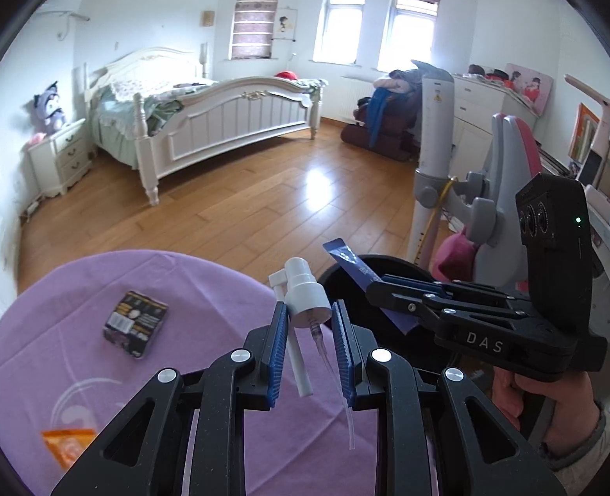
Is the point at (334, 97) farther from the camera than the point at (306, 293), or is it the other way around?
Answer:
The point at (334, 97)
How far is the point at (503, 245) from me, looking through this camera (cm)?
Answer:
~35.4 centimetres
Depth check: is the point at (162, 363) in front of the point at (357, 111) from the camera's point of view? Reply YES or NO.
Answer:
YES
Find the distance between the point at (192, 330) and the camera. Report lengths in cm.
Answer:
~19.0 centimetres
For this image, determine the depth of the point at (412, 153). Report lengths in cm.
Answer:
~244.3 centimetres
I'm wondering how far the point at (192, 330) is from the point at (357, 111). Report lengths in cm.
Answer:
~265.3 centimetres
What is the true 3D distance from the point at (412, 153) to the point at (162, 363) (cm)?
Answer:
~291.5 centimetres
